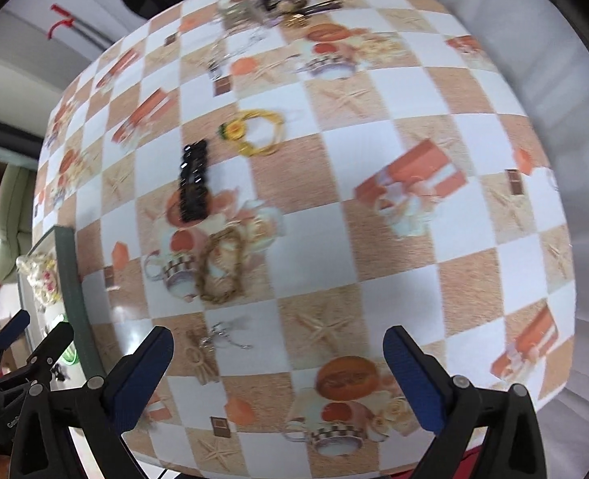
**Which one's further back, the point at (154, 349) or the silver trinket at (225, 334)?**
Depth comparison of the point at (154, 349) and the silver trinket at (225, 334): the farther is the silver trinket at (225, 334).

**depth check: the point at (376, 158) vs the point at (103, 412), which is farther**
Looking at the point at (376, 158) and the point at (103, 412), the one further back is the point at (376, 158).

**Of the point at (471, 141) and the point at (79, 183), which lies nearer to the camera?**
Depth-wise, of the point at (471, 141) and the point at (79, 183), the nearer is the point at (471, 141).

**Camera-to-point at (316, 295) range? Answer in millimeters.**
The point at (316, 295) lies at roughly 189 millimetres from the camera.

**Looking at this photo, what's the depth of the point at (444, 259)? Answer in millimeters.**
In this image, the depth of the point at (444, 259) is roughly 175 millimetres.

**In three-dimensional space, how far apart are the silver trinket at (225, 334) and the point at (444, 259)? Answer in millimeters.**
The real-world distance between the silver trinket at (225, 334) and the point at (444, 259) is approximately 193 millimetres.

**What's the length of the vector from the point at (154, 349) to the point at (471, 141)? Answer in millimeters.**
The point at (471, 141) lies at a distance from the point at (154, 349) of about 279 millimetres.

